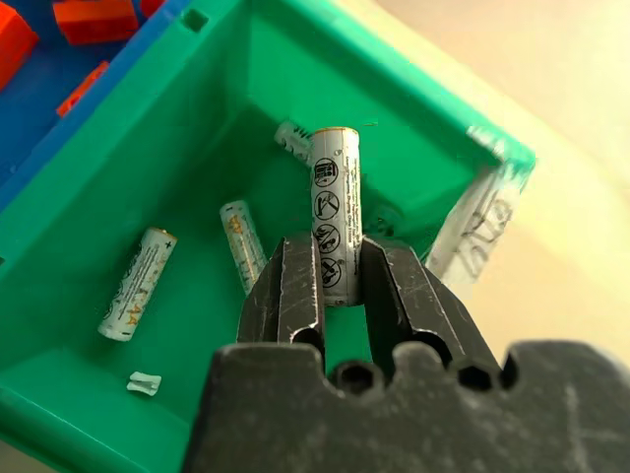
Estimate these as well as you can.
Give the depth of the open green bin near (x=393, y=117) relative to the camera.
Around 145mm
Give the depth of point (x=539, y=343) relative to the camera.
Around 61mm
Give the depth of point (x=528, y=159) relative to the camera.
Around 140mm
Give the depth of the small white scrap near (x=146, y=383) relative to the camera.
Around 173mm
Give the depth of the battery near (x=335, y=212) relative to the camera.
Around 106mm
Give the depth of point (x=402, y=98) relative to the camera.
Around 134mm
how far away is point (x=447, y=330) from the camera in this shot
Around 66mm
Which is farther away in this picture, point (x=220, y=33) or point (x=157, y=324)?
Point (x=157, y=324)
